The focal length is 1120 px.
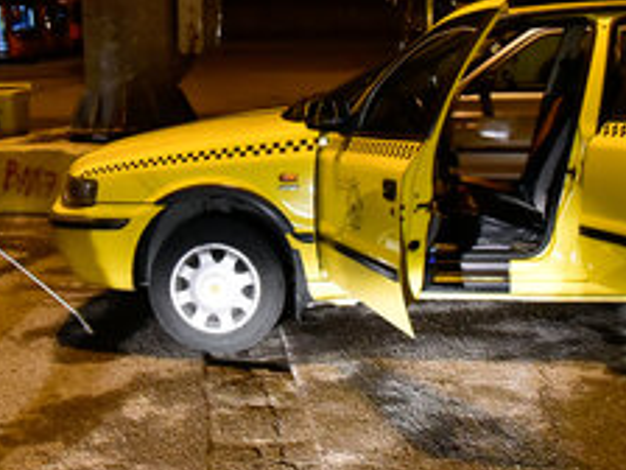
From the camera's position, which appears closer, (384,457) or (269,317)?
(384,457)

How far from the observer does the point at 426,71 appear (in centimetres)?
564

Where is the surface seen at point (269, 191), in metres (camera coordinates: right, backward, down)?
(-0.21, -5.26, -0.21)

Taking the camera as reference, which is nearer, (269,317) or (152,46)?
(269,317)

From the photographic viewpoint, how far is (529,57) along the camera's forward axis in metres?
13.0

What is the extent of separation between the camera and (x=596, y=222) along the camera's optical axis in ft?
16.8

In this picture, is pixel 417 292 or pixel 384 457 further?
pixel 417 292

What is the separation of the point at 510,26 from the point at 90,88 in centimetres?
591

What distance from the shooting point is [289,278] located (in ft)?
17.6

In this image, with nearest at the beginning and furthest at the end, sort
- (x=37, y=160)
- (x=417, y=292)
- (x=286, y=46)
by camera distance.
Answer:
1. (x=417, y=292)
2. (x=37, y=160)
3. (x=286, y=46)

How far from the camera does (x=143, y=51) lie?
408 inches

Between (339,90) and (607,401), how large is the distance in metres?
1.96

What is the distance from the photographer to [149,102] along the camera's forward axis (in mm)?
10328

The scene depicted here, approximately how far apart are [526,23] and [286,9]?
59.5m

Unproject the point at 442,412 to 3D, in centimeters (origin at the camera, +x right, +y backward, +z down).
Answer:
(53, -465, 72)

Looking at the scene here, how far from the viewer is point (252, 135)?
5.40 meters

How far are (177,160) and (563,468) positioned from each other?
233cm

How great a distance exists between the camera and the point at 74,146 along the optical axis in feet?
29.7

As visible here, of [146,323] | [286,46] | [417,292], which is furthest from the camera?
[286,46]

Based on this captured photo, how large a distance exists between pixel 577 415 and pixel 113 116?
654 centimetres

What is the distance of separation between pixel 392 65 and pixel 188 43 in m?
6.19

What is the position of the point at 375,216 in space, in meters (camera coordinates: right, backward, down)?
(0.26, -4.74, -0.08)

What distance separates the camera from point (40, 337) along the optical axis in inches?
231
